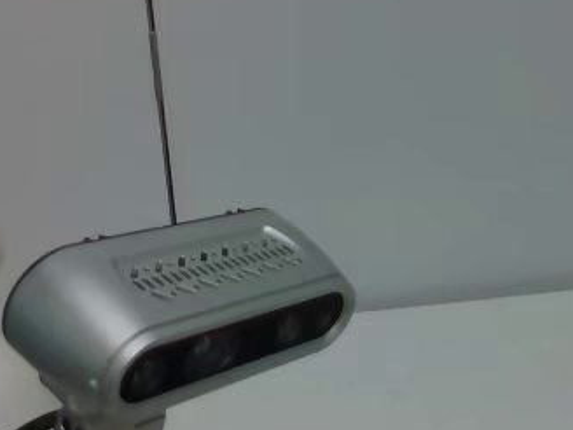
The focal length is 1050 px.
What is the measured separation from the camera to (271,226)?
301mm

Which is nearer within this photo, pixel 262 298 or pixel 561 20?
pixel 262 298

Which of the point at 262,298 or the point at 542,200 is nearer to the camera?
the point at 262,298

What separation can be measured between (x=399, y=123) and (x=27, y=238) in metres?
0.261

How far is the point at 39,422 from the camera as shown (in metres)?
0.336

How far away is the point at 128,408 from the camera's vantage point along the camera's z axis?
25.7cm

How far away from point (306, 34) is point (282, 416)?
0.251 metres

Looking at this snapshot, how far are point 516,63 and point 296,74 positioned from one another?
0.502 ft

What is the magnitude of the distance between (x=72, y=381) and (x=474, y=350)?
0.443 metres

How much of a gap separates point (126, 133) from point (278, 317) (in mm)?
454

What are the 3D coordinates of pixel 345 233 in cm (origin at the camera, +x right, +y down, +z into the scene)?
(4.1, 1.3, 75.1)

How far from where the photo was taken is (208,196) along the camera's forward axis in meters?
0.732

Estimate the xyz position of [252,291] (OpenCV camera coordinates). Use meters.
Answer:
(-0.009, 0.020, 0.275)

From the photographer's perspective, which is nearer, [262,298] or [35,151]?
[262,298]

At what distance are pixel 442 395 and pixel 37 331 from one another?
390 millimetres

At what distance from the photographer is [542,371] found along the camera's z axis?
63.1 centimetres

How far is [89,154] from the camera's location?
0.714 meters

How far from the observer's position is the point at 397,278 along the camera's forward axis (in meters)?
0.767

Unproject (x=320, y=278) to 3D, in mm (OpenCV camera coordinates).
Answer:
(9, 17, 287)

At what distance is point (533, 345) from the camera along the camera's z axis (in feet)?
2.174

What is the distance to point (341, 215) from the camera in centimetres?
74.6
